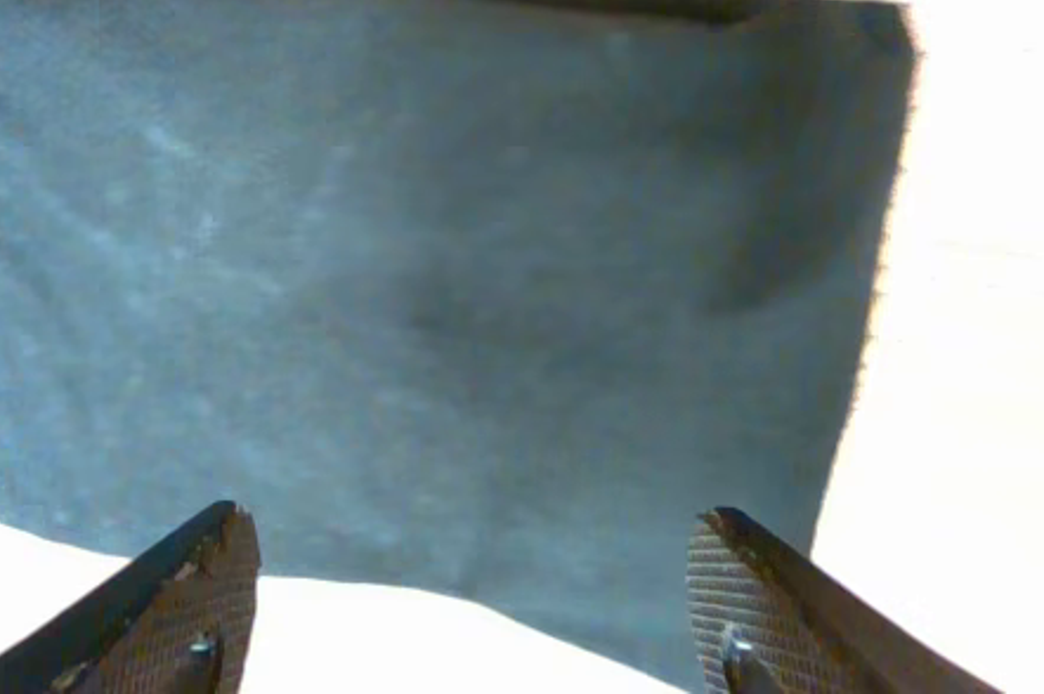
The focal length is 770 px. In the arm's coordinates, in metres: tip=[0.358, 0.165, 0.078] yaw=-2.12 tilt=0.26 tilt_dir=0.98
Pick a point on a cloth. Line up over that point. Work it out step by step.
Cloth: at (360, 237)
Spot straight below the gripper: (570, 272)
Gap right in the image ≈ -0.038 m
Gap up in the image ≈ 0.014 m
Image right, in the arm's axes = (cos(yaw), sin(yaw)) = (cos(-2.12), sin(-2.12)) = (-0.522, -0.853)
Image up, in the arm's axes = (-sin(yaw), cos(yaw)) = (0.853, -0.522)
Move = gap right × image right + gap up × image up = -0.038 × (-0.522, -0.853) + 0.014 × (0.853, -0.522) = (0.032, 0.025) m
Goal = tip + move = (0.358, 0.165) + (0.032, 0.025) = (0.390, 0.190) m
Length of the move = √(0.032² + 0.025²) = 0.041 m
Lined up before moving (within 0.02 m)? 0.041 ≥ 0.02, so no
